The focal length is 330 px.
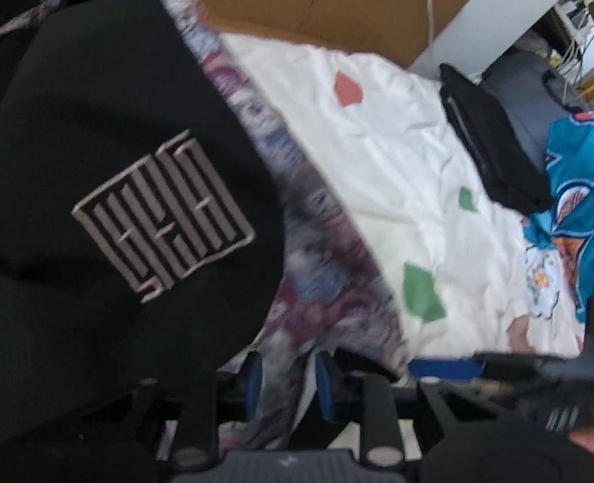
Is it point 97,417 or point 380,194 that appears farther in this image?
point 380,194

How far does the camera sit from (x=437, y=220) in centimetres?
35.4

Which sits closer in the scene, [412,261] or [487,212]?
[412,261]

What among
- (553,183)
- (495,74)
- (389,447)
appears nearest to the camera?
(389,447)

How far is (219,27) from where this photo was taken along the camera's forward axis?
1.336ft

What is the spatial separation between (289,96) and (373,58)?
22.8 centimetres

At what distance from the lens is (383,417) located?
0.226 ft

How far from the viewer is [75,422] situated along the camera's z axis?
0.187 feet

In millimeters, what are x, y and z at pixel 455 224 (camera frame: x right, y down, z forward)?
(201, -26, 385)

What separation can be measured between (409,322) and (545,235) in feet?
1.400

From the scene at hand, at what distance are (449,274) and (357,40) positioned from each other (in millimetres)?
440

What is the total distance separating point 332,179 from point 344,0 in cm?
36.0

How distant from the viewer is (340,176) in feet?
1.059

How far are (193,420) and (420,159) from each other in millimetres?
413

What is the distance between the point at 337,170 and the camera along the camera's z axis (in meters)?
0.324

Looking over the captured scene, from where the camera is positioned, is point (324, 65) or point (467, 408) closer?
point (467, 408)

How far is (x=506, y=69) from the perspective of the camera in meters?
0.727

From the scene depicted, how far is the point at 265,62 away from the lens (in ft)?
1.201

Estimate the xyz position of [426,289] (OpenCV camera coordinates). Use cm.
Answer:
(12.5, 4.4, 29.8)

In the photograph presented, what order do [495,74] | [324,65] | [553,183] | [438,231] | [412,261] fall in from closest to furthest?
[412,261]
[438,231]
[324,65]
[553,183]
[495,74]

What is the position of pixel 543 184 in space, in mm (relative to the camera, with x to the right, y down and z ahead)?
(512, -136, 540)

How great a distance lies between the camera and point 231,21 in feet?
1.414

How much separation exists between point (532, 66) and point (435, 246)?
84.3 centimetres
